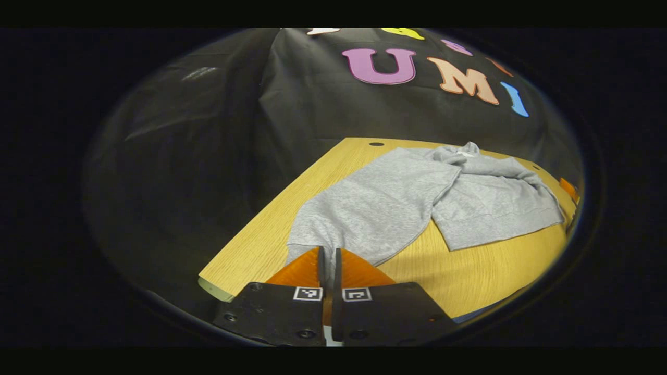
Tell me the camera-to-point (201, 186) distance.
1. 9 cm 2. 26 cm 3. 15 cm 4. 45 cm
4
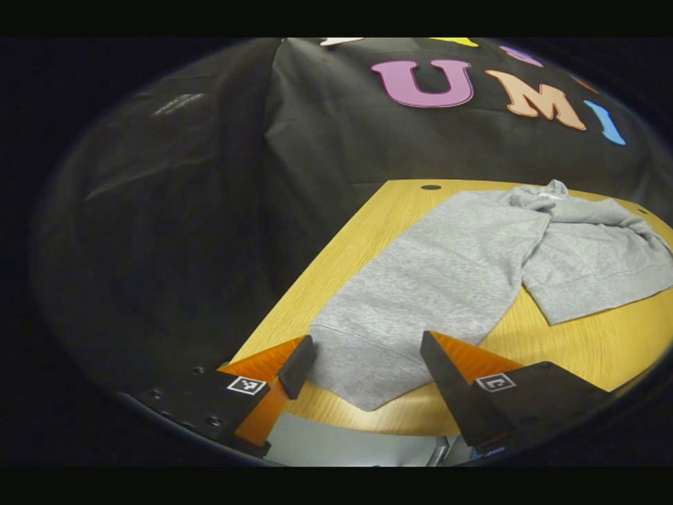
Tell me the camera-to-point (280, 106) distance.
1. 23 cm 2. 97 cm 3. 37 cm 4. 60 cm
4
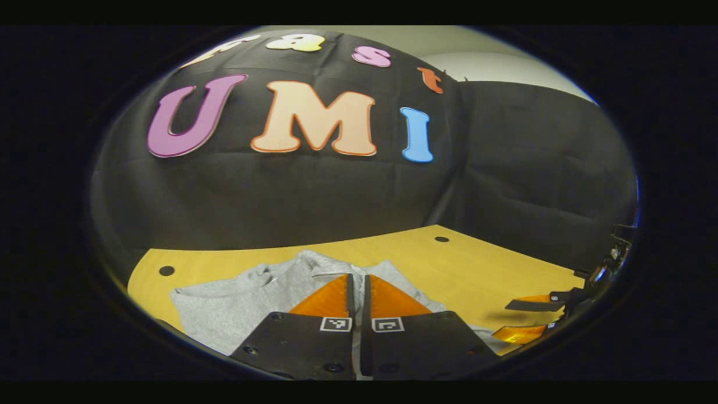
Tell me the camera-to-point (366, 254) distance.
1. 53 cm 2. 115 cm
1
